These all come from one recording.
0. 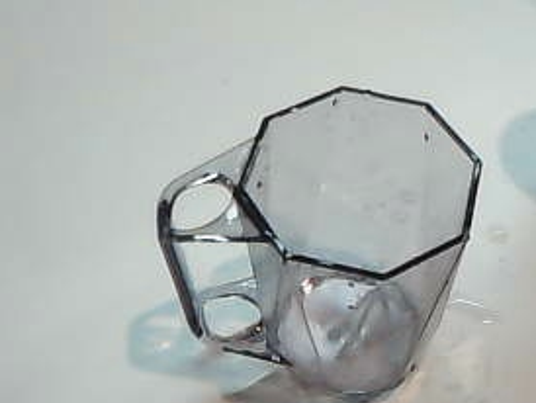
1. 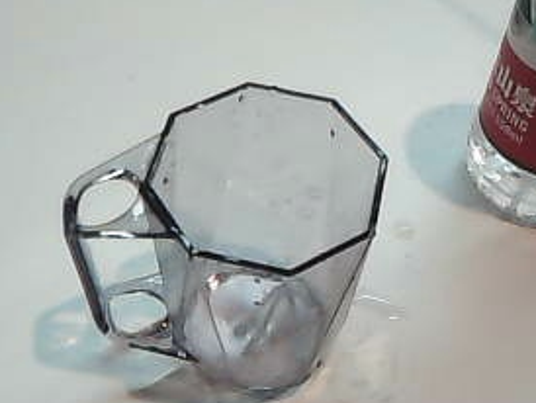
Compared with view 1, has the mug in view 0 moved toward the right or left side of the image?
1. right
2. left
1. right
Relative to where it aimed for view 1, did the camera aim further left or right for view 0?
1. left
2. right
1. left
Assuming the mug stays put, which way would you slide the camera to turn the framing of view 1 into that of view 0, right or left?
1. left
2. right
1. left
